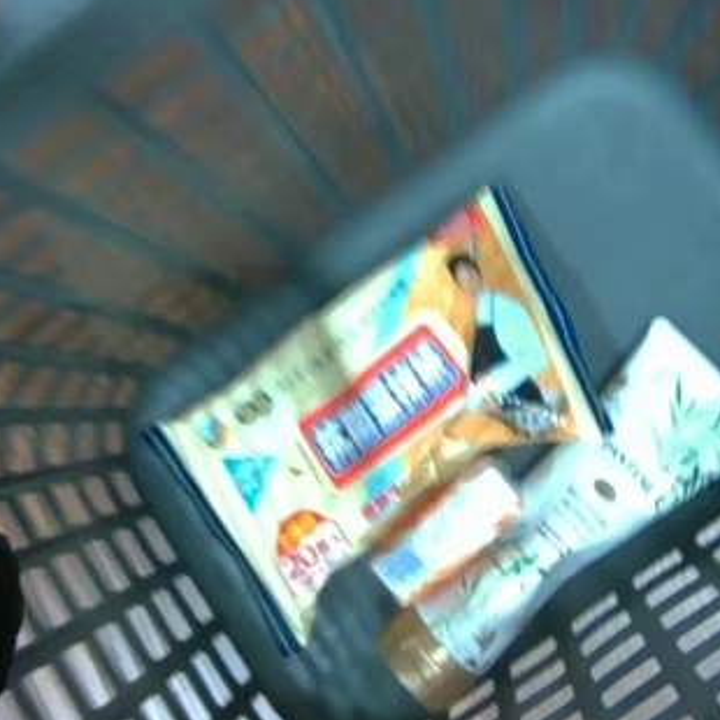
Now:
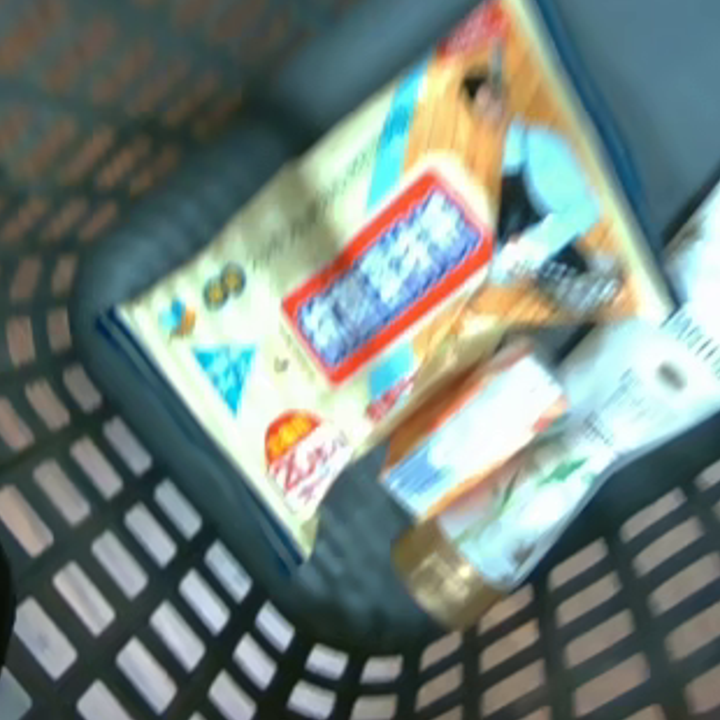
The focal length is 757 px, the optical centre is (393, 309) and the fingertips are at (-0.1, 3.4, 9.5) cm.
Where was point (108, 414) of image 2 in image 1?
[139, 513]
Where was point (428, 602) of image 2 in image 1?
[406, 682]
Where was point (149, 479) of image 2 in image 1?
[167, 573]
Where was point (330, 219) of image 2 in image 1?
[343, 358]
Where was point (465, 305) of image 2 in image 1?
[446, 427]
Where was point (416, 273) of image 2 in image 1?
[409, 401]
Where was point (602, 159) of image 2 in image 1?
[549, 321]
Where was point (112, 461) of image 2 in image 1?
[137, 553]
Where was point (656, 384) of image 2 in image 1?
[593, 496]
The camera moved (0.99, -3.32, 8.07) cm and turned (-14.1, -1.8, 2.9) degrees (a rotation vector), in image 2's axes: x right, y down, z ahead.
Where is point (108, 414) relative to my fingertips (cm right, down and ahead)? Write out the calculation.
Match in image 1: (139, 513)
Lens distortion: small
With the camera's turn undone = (139, 513) rotated by (14.1, 1.8, -2.9) degrees = (179, 332)
Shift in y = 332 − 414 = -82 px
Pixels from centre = 332 − 309 = 23 px
Depth = (focal length × move down − pixels from centre × move ahead) / shift = (757 × (-3.32) − 23 × 8.07) / (-82) = (-2513.24 − 185.61) / (-82) = -2698.85 / (-82) = 32.9 cm
Right of the camera = (x − centre x) × depth / focal length = (108 − 393) × 32.9 / 757 = -12.4 cm
Down from the camera = (y − centre y) × depth / focal length = (414 − 309) × 32.9 / 757 = 4.6 cm
Offset = (right, down, depth) − fingertips = (-12.4, 4.6, 32.9) − (-0.1, 3.4, 9.5) = (-12.3, 1.2, 23.4) cm
Between the fingers? no
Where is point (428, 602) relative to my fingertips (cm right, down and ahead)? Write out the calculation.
Match in image 1: (406, 682)
Lens distortion: small
With the camera's turn undone = (406, 682) rotated by (14.1, 1.8, -2.9) degrees = (441, 471)
Shift in y = 471 − 602 = -131 px
Pixels from centre = 471 − 309 = 162 px
Depth = (focal length × move down − pixels from centre × move ahead) / shift = (757 × (-3.32) − 162 × 8.07) / (-131) = (-2513.24 − 1307.34) / (-131) = -3820.58 / (-131) = 29.2 cm
Right of the camera = (x − centre x) × depth / focal length = (428 − 393) × 29.2 / 757 = 1.4 cm
Down from the camera = (y − centre y) × depth / focal length = (602 − 309) × 29.2 / 757 = 11.3 cm
Offset = (right, down, depth) − fingertips = (1.4, 11.3, 29.2) − (-0.1, 3.4, 9.5) = (1.5, 7.9, 19.7) cm
Between the fingers? no
